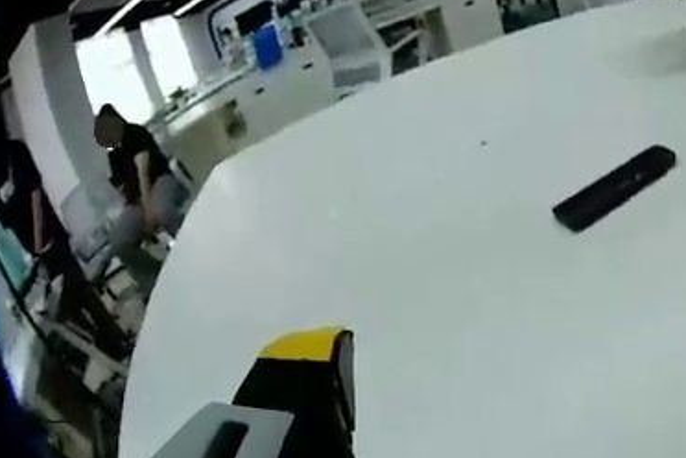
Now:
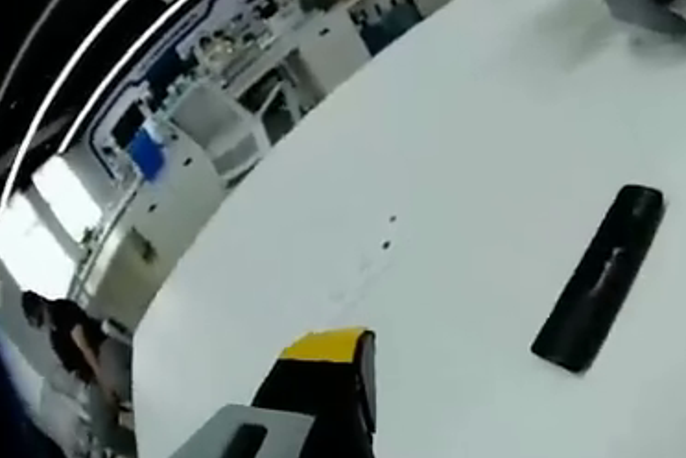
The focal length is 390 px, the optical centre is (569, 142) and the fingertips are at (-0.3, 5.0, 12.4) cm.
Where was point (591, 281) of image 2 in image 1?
[614, 184]
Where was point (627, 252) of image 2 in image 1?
[642, 177]
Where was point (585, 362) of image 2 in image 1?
[585, 228]
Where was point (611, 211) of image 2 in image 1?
[641, 154]
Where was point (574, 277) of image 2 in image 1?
[603, 178]
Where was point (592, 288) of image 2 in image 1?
[614, 187]
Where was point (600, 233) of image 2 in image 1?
[630, 162]
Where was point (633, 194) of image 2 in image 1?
[659, 150]
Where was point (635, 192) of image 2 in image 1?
[661, 150]
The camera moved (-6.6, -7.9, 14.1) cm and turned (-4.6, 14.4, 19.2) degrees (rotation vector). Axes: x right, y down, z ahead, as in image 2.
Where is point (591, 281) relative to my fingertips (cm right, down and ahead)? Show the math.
In image 1: (614, 184)
Lens distortion: small
Without the rotation = (614, 184) rotated by (4.6, -14.4, -19.2) degrees = (523, 152)
Parallax in y = 152 - 281 = -129 px
Pixels from centre = 152 - 142 = 10 px
Depth = (focal length * move down - pixels from centre * move ahead) / parallax = (390 * (-7.9) - 10 * 14.1) / (-129) = (-3081 - 141) / (-129) = -3222 / (-129) = 25.0 cm
Right of the camera ~ 1.4 cm
Down from the camera ~ 9.3 cm
From the fingertips = (right, down, depth) - fingertips = (1.4, 9.3, 25.0) - (-0.3, 5.0, 12.4) = (1.7, 4.3, 12.6) cm
Between the fingers? no
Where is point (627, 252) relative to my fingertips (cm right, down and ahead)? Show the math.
In image 1: (642, 177)
Lens distortion: small
Without the rotation = (642, 177) rotated by (4.6, -14.4, -19.2) degrees = (547, 136)
Parallax in y = 136 - 252 = -116 px
Pixels from centre = 136 - 142 = -6 px
Depth = (focal length * move down - pixels from centre * move ahead) / parallax = (390 * (-7.9) - (-6) * 14.1) / (-116) = (-3081 - (-84.6)) / (-116) = -2996.4 / (-116) = 25.8 cm
Right of the camera ~ 4.0 cm
Down from the camera ~ 7.6 cm
From the fingertips = (right, down, depth) - fingertips = (4.0, 7.6, 25.8) - (-0.3, 5.0, 12.4) = (4.3, 2.6, 13.4) cm
Between the fingers? no
